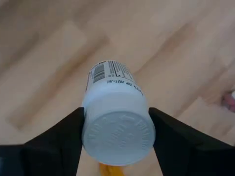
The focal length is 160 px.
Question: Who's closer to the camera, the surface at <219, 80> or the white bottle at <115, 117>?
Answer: the white bottle at <115, 117>

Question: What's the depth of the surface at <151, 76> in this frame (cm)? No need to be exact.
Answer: 30 cm

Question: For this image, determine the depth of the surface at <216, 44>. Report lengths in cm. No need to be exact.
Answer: 33 cm

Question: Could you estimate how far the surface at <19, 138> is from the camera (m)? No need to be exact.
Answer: 0.24 m

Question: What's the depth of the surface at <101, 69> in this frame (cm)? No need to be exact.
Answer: 14 cm

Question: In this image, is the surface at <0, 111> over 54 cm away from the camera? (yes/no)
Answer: no

